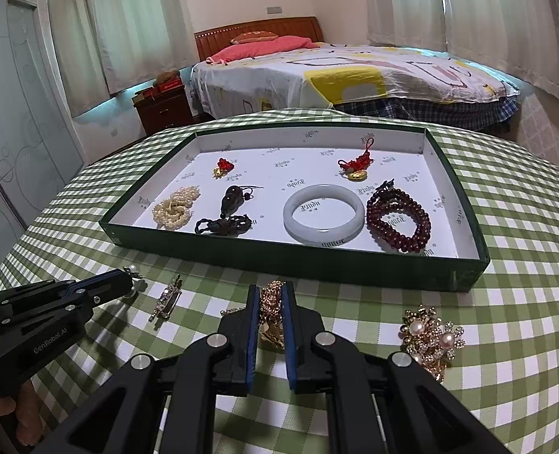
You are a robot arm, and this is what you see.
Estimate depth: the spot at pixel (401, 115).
Roughly 0.563 m.
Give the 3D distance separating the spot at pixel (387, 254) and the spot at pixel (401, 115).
Somewhere around 0.604 m.
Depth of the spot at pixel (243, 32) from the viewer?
Around 1.900 m.
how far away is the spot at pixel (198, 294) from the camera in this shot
It's 0.171 m away.
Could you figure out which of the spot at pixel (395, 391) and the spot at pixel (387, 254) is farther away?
The farther one is the spot at pixel (387, 254).
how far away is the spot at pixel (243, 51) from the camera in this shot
That's 1.660 m.
